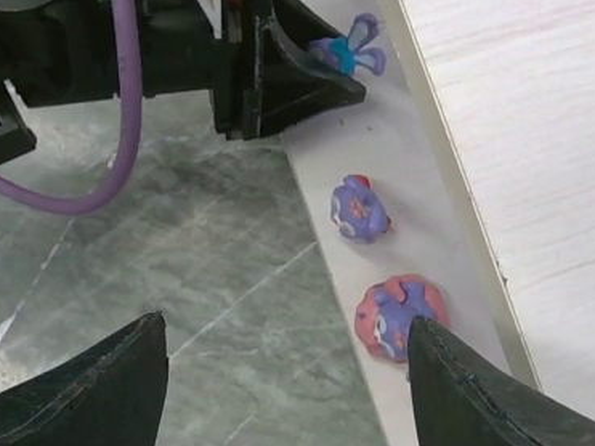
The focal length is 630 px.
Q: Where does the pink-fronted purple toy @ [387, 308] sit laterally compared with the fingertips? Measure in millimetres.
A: 53 millimetres right, more or less.
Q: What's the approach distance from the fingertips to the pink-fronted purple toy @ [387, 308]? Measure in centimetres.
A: About 14.5 centimetres along the axis.
